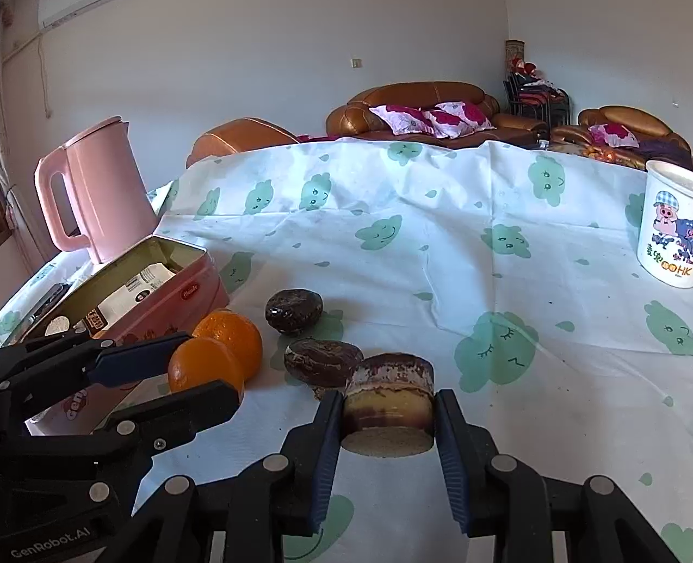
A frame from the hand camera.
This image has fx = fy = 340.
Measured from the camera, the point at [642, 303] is 0.19 m away.
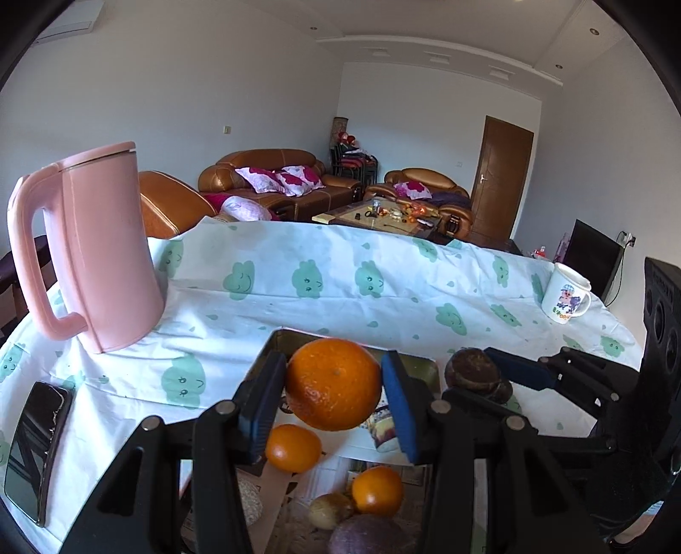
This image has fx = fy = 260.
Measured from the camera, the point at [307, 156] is 3.35 m away.
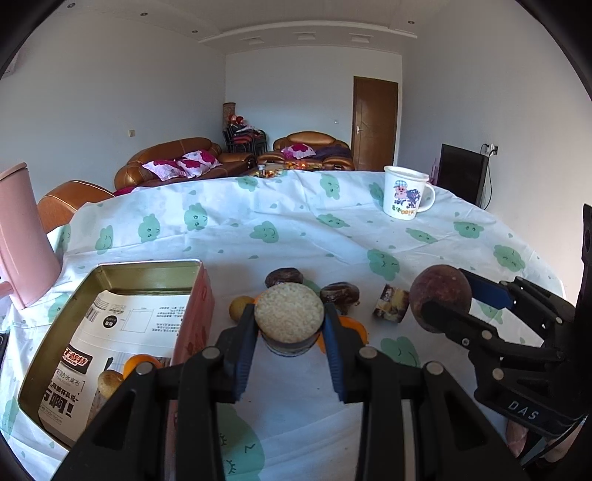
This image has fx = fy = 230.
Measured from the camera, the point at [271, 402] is 0.14 m away.
